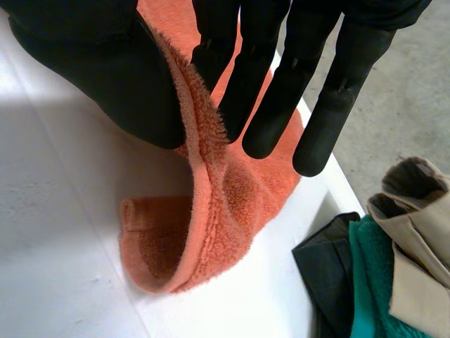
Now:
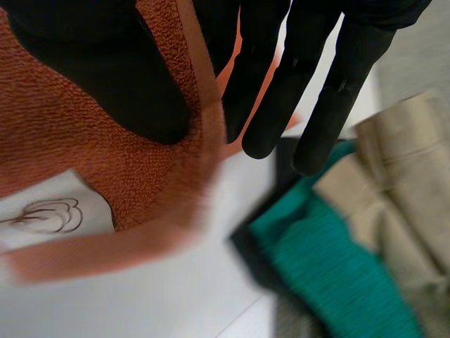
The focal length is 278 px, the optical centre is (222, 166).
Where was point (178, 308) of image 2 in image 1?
out of view
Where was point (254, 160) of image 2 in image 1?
[285, 296]
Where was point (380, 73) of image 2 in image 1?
hidden
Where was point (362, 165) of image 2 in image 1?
[414, 269]
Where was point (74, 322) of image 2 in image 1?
out of view
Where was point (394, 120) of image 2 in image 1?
[438, 217]
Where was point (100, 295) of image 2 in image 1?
out of view
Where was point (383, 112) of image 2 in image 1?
[422, 211]
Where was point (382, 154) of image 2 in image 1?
[434, 254]
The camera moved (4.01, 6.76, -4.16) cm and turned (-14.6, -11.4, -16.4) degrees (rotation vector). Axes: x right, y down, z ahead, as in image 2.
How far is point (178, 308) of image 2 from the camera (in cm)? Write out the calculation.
Match in image 1: out of view, so can't triangulate
Depth ≈ 21.9 cm
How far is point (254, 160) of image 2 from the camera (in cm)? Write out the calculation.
Match in image 1: (285, 296)
Lens distortion: small
Without the rotation = (285, 296) rotated by (14.6, 11.4, 16.4) degrees = (308, 242)
Parallax in y = 242 - 160 = 82 px
Pixels from centre = 242 - 166 = 76 px
Depth = (focal length * move down - pixels from centre * move ahead) / parallax = (278 * 6.76 - 76 * (-4.16)) / 82 = (1879.28 - (-316.16)) / 82 = 2195.44 / 82 = 26.8 cm
